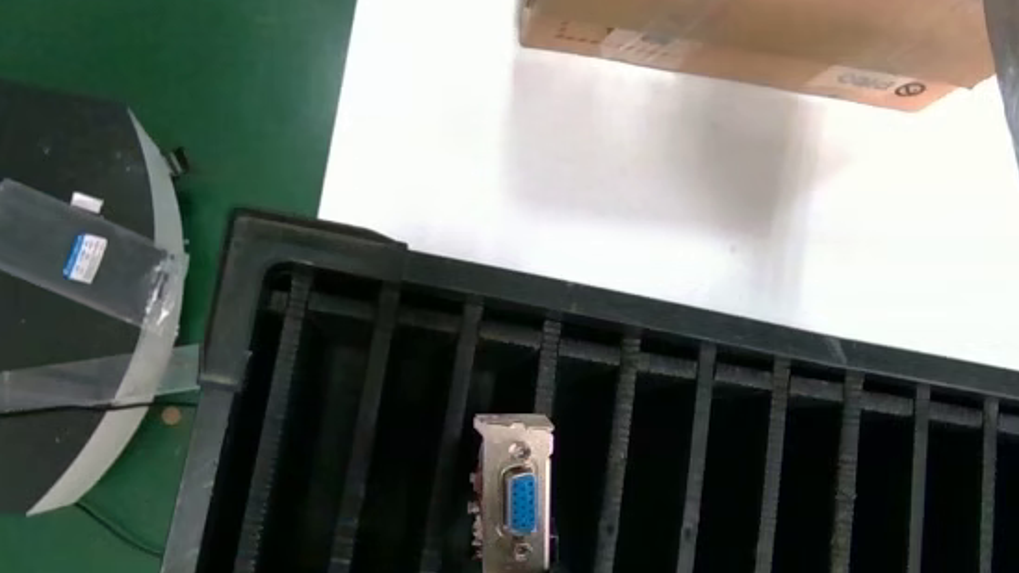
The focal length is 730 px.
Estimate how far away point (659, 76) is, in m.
0.510
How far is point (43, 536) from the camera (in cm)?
103.5
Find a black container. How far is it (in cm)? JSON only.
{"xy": [825, 514], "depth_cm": 36.2}
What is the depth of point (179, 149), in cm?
112.0
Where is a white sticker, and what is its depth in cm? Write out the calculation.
Pixel: (86, 254)
Opposite edges: (77, 280), (93, 236)
Size in the image = sqrt((93 - 77)^2 + (280 - 236)^2) = 47 px
Real size: about 5.5 cm
Depth = focal length * real size / size in the image = 730 * 5.5 / 47 = 85.4 cm
